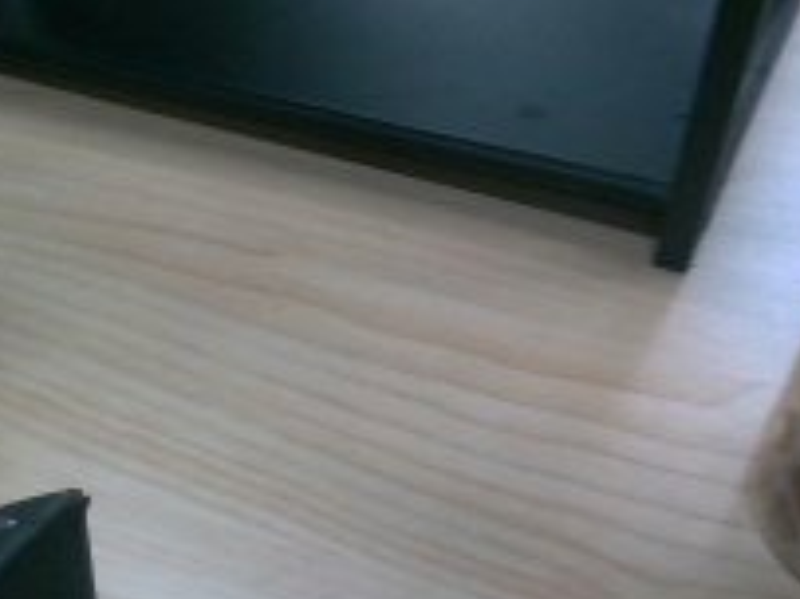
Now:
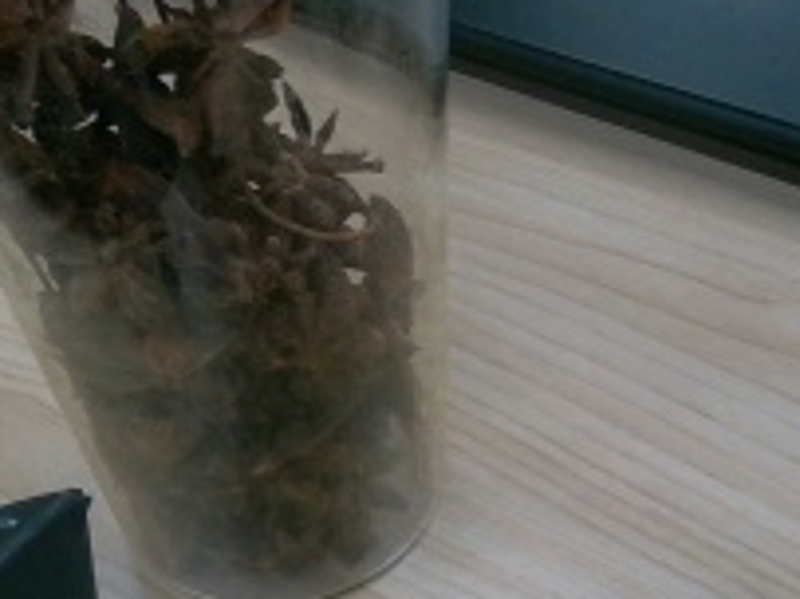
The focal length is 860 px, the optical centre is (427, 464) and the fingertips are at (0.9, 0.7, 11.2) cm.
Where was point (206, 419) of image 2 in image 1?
out of view
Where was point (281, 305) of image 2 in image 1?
out of view
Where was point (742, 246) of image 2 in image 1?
[264, 210]
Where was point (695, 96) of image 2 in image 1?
[193, 80]
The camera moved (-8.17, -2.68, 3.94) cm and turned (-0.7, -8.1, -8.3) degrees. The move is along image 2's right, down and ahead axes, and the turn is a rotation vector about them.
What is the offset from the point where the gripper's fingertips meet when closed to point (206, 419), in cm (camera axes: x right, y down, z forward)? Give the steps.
In image 1: out of view, so can't triangulate
Estimated depth ≈ 12.3 cm
Right of the camera = (x - centre x) · depth / focal length = (206 - 427) · 12.3 / 860 = -3.2 cm
Down from the camera = (y - centre y) · depth / focal length = (419 - 464) · 12.3 / 860 = -0.6 cm
From the fingertips = (right, down, depth) - fingertips = (-3.2, -0.6, 12.3) - (0.9, 0.7, 11.2) = (-4.1, -1.3, 1.1) cm
Is that point where the fingertips would close? maybe
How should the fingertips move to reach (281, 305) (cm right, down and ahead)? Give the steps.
In image 1: out of view, so can't triangulate
Estimated depth ≈ 11.4 cm
Right of the camera = (x - centre x) · depth / focal length = (281 - 427) · 11.4 / 860 = -1.9 cm
Down from the camera = (y - centre y) · depth / focal length = (305 - 464) · 11.4 / 860 = -2.1 cm
From the fingertips = (right, down, depth) - fingertips = (-1.9, -2.1, 11.4) - (0.9, 0.7, 11.2) = (-2.8, -2.8, 0.2) cm
Is that point where the fingertips would close? no
